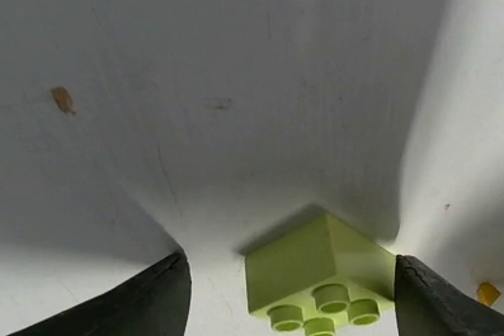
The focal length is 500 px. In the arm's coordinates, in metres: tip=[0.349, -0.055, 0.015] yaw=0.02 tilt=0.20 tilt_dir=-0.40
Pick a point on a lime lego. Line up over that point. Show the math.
Lime lego: pixel (315, 273)
Spot straight below the gripper: (290, 264)
Gap right in the image ≈ 0.005 m
Gap up in the image ≈ 0.013 m
Image right, in the arm's axes = (cos(yaw), sin(yaw)) = (cos(0.02), sin(0.02)) = (1.000, 0.020)
Image up, in the arm's axes = (-sin(yaw), cos(yaw)) = (-0.020, 1.000)
Move = gap right × image right + gap up × image up = 0.005 × (1.000, 0.020) + 0.013 × (-0.020, 1.000) = (0.005, 0.013) m
Target = tip + move = (0.349, -0.055) + (0.005, 0.013) = (0.354, -0.042) m
Distance to move = √(0.005² + 0.013²) = 0.014 m
Lined up already (within 0.02 m)? 0.014 < 0.02, so yes
